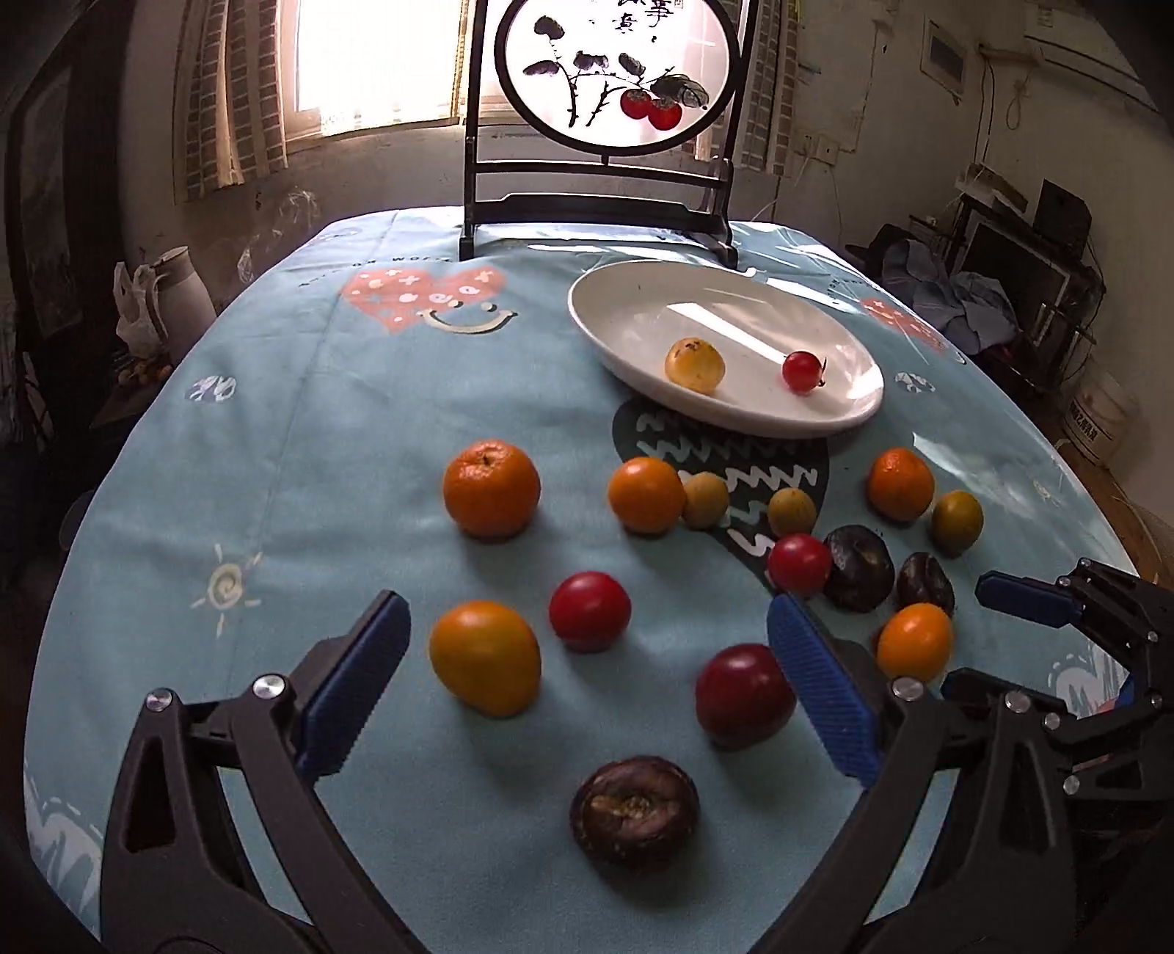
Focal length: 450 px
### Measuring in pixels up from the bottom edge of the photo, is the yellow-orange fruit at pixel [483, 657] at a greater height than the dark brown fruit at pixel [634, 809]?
Yes.

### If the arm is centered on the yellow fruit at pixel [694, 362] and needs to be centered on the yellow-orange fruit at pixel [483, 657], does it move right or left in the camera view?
Left.

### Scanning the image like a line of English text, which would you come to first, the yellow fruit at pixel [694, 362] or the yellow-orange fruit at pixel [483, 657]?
The yellow-orange fruit.

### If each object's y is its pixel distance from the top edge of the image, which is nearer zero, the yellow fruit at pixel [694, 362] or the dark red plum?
The yellow fruit.

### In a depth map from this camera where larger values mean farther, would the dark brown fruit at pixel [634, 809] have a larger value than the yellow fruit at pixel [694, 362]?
No.

